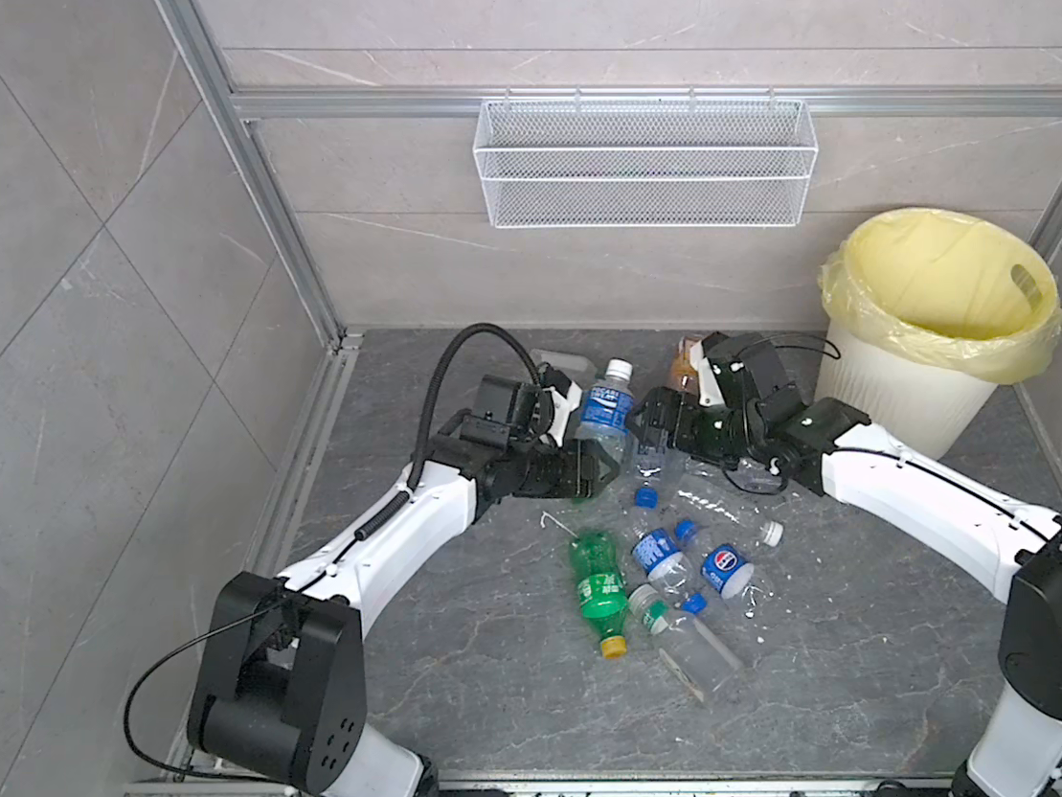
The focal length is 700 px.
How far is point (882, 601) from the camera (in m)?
0.927
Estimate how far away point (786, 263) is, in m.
1.156
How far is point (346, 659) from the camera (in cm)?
44.7
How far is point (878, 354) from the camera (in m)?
0.866
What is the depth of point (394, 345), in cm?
122.0
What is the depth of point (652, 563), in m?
0.898
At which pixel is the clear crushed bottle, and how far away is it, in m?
(726, 512), 0.947 m
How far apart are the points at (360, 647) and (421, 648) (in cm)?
45.4
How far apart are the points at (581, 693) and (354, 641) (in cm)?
45.7
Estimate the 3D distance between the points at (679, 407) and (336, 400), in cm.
68.2
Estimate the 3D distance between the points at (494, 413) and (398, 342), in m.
0.603
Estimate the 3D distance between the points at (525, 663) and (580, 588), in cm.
11.3
